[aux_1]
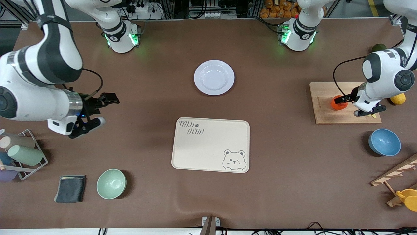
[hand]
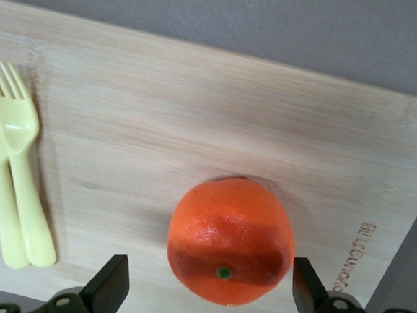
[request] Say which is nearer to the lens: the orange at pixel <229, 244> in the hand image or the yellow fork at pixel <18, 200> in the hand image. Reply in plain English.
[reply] The orange, I think.
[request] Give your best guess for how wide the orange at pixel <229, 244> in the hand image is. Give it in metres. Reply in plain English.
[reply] Best guess: 0.073 meters.
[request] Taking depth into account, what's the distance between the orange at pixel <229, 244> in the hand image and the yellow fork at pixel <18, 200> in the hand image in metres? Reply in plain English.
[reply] Best guess: 0.164 meters.
